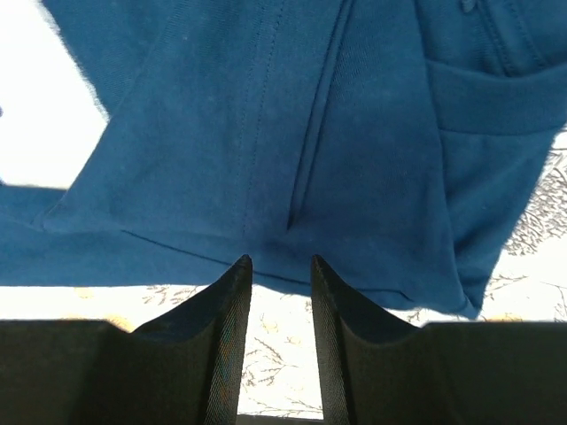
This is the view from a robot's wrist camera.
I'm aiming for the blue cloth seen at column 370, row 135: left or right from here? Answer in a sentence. To bring the tool in line with the blue cloth seen at column 370, row 135, nudge it right.
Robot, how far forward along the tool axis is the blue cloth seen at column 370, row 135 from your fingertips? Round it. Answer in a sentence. The forward offset of the blue cloth seen at column 370, row 135 from the gripper's fingertips along the gripper's axis is 3 centimeters.
